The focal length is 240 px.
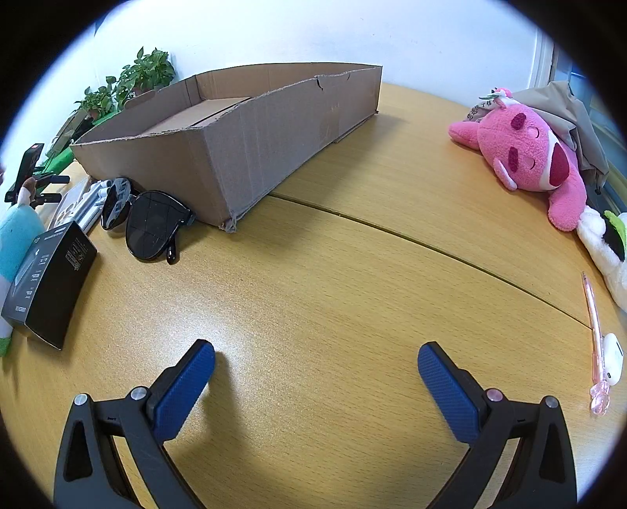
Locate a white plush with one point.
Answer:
(606, 247)

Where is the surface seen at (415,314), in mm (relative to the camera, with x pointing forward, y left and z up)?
(133, -59, -26)

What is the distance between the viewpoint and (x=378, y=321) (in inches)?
5.17

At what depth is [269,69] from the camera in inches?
13.63

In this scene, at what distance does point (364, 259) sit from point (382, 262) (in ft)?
0.040

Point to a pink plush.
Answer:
[529, 153]

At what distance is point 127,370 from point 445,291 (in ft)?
0.697

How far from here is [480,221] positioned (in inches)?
7.13

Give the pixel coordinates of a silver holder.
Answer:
(92, 204)

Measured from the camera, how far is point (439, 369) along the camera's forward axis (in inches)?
3.43

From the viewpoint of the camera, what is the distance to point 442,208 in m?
0.189

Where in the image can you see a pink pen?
(594, 337)

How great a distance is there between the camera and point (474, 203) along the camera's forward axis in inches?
7.68

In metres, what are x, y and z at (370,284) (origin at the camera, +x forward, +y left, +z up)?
(0.146, -0.034, -0.008)

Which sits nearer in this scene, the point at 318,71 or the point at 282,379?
the point at 282,379

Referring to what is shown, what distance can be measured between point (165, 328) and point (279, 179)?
0.483 feet

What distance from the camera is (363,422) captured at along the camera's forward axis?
99 millimetres

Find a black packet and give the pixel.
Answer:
(51, 282)

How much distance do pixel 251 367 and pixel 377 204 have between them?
6.04 inches

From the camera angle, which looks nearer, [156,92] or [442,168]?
[442,168]

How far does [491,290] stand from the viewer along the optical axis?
0.139 m

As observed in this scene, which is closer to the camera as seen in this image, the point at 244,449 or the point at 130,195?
the point at 244,449

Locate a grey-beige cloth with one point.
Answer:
(576, 114)
